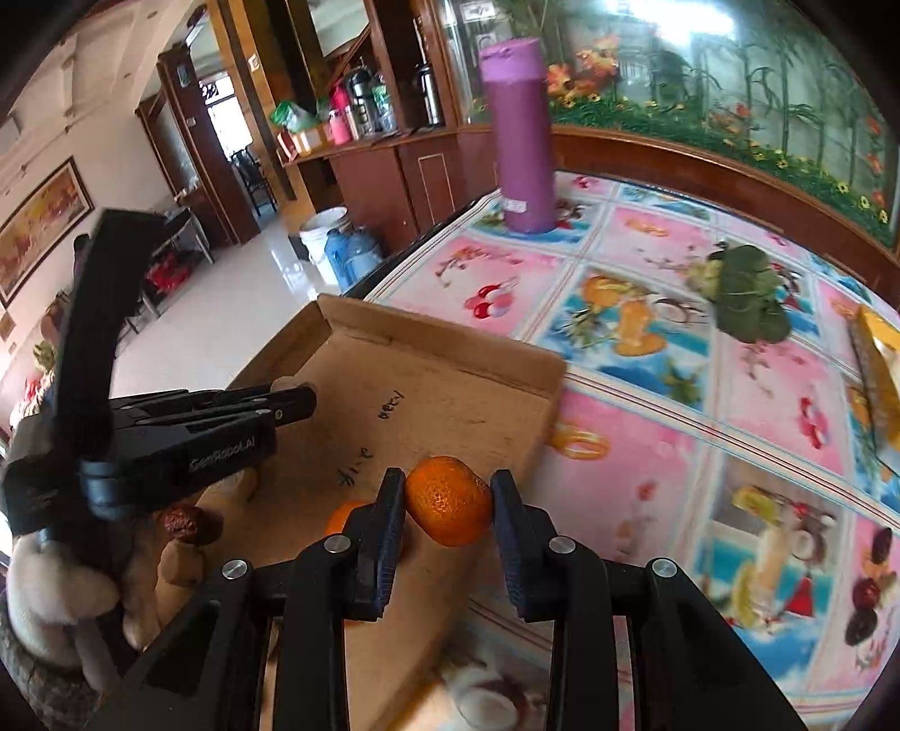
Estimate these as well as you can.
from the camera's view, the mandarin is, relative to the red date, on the right.
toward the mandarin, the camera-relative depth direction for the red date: closer
